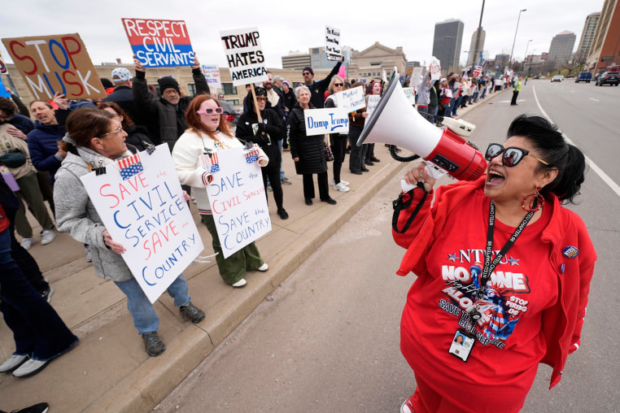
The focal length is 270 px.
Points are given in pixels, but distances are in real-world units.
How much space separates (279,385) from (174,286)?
3.71ft

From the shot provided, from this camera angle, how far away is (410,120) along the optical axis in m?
1.25

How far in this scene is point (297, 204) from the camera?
15.1 feet

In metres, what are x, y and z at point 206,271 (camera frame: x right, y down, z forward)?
(-1.13, 0.71, 2.97)

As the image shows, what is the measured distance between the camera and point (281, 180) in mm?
5594

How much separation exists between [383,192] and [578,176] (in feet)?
14.0

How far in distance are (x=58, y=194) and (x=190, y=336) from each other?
1.35 metres

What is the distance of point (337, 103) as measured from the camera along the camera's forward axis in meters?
4.73

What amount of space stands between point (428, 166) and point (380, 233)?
2.75 metres

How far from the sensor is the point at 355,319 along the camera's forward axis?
2473 millimetres

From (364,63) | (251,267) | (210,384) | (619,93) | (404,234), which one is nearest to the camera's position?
(404,234)

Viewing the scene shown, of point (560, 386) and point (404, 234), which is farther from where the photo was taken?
point (560, 386)

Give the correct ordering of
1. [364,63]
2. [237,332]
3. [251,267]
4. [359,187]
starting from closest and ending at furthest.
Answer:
[237,332] < [251,267] < [359,187] < [364,63]

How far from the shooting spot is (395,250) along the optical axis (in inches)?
136

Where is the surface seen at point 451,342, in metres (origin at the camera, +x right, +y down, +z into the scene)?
(0.62, 0.60, 1.21)

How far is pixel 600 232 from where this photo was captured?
11.4 feet

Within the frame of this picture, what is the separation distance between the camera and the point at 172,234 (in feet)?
6.97

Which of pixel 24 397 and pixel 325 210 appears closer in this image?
pixel 24 397

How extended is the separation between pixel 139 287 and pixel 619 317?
387cm

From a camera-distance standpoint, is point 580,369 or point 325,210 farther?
point 325,210

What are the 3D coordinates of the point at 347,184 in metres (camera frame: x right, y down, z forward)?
(0.71, -0.43, 5.21)

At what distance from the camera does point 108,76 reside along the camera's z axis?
26.0 m

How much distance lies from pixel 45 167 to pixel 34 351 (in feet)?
6.57
